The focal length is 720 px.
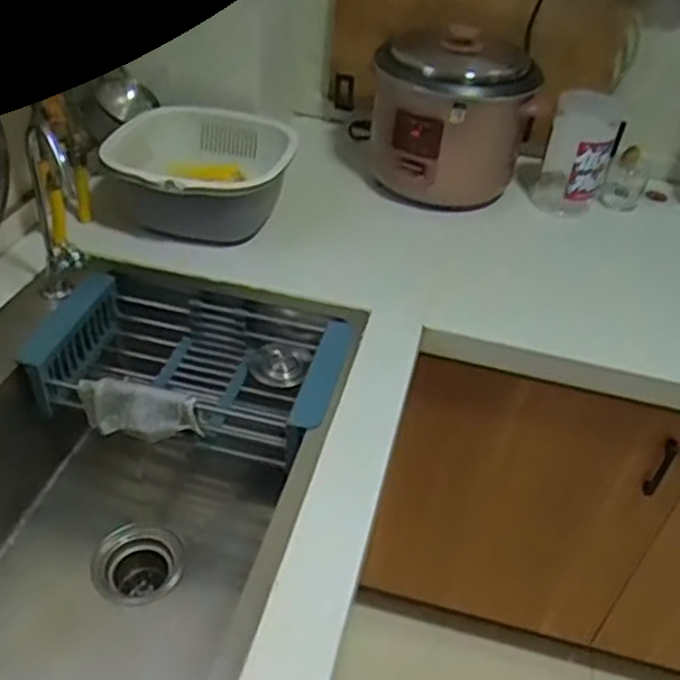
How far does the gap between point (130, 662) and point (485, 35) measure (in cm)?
98.7

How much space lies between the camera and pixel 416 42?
107.3cm

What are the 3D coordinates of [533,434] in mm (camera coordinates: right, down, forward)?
(273, 134, 1024)

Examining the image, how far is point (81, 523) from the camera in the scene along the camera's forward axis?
92.1 centimetres

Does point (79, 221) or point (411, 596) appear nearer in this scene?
point (79, 221)

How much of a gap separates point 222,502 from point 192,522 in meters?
0.050

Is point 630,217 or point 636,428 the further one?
point 630,217

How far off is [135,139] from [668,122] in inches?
32.13

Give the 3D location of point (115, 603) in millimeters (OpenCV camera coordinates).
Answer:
(-262, 306, 843)

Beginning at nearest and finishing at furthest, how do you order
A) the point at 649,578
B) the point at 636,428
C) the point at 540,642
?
the point at 636,428
the point at 649,578
the point at 540,642

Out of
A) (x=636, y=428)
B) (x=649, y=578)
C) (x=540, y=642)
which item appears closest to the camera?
(x=636, y=428)

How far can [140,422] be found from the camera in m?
0.804

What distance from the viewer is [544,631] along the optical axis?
1284 millimetres

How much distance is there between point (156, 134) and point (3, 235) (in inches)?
10.24

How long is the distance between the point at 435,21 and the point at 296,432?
2.315 ft

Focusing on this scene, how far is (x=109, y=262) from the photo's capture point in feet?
3.114

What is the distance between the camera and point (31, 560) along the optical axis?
84.7 cm

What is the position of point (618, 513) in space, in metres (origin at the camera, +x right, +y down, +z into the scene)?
(0.414, 0.258, 1.077)

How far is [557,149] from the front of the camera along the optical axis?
105.8 centimetres

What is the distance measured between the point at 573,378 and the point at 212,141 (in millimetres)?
620

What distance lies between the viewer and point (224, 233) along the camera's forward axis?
1.008 meters

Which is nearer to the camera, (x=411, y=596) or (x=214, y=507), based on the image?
(x=214, y=507)

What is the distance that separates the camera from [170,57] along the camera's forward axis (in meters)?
1.153
